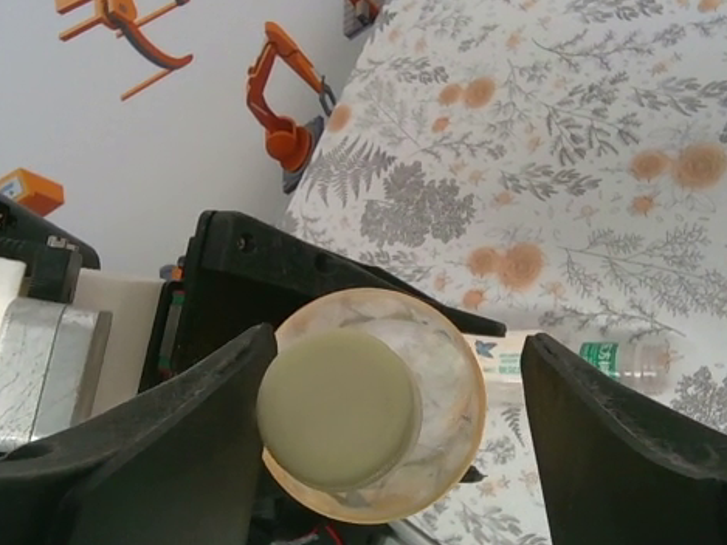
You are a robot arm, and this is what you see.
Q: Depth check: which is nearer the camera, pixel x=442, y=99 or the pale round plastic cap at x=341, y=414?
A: the pale round plastic cap at x=341, y=414
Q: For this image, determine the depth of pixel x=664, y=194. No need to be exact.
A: about 0.49 meters
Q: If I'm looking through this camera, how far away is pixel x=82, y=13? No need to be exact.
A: about 0.66 meters
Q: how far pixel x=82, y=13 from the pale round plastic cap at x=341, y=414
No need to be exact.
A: about 0.69 meters
